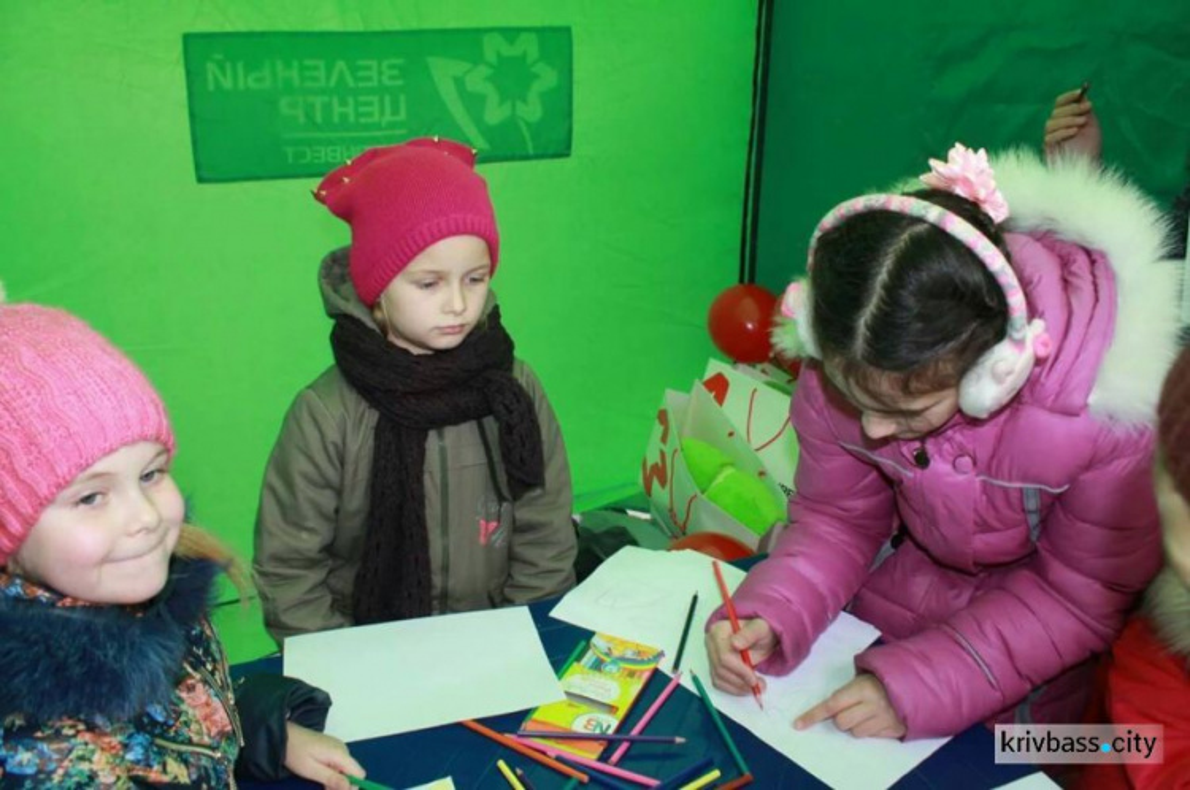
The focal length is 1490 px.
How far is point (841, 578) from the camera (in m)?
1.688
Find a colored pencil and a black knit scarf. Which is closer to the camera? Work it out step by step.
Colored pencil: pixel (598, 736), depth ~ 145.2 cm
Black knit scarf: pixel (403, 448), depth ~ 181.0 cm
Compare the depths: 145.2 < 181.0
Closer: colored pencil
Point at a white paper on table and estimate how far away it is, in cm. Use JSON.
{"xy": [424, 670], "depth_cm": 156.9}
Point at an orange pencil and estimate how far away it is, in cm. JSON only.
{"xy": [735, 627], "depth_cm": 158.6}
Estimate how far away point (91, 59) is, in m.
2.267
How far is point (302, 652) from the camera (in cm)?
159.9
